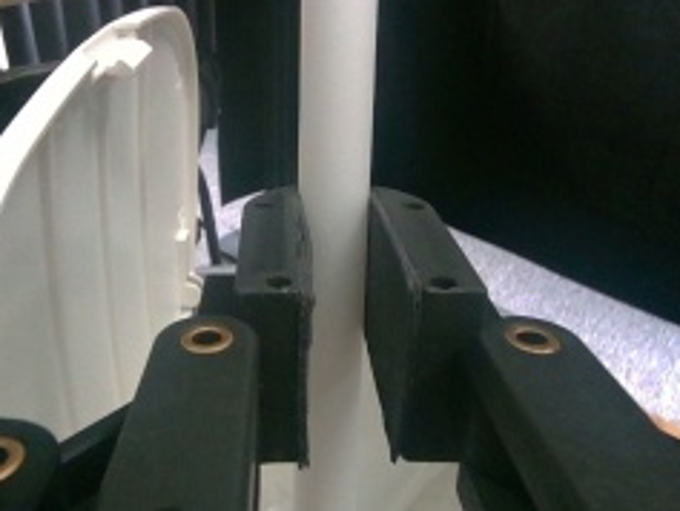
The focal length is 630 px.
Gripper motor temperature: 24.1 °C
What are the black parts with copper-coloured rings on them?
They are parts of the gripper's fingers.
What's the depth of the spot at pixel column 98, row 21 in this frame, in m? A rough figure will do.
1.94 m
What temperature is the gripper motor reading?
24.1 °C
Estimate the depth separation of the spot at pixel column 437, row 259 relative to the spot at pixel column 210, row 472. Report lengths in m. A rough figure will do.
0.03 m
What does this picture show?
A black robot gripper has its two jaws on either side of an upright white pole, with a white ridged piece to the left and grey speckled flooring behind.
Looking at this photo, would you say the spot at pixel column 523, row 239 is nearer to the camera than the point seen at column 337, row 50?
no
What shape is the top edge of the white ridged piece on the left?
Its top edge is curved, like an arch.
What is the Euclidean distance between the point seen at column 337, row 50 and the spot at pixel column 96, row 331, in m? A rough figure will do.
0.11 m
